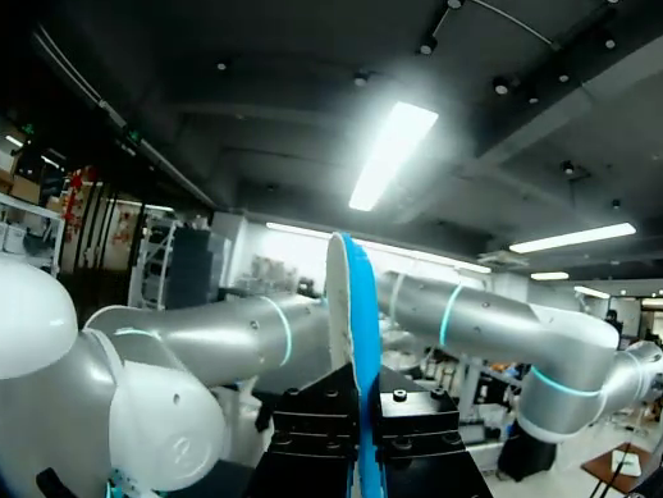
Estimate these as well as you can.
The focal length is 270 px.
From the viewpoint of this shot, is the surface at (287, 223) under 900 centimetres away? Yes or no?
yes
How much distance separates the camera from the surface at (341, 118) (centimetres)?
about 253.4 centimetres
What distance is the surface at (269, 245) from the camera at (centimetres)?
about 497.3 centimetres
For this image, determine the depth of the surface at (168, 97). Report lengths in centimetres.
about 248.8 centimetres
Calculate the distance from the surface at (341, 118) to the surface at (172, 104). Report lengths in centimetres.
about 212.9 centimetres
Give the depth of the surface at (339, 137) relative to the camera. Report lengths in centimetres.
about 294.2 centimetres
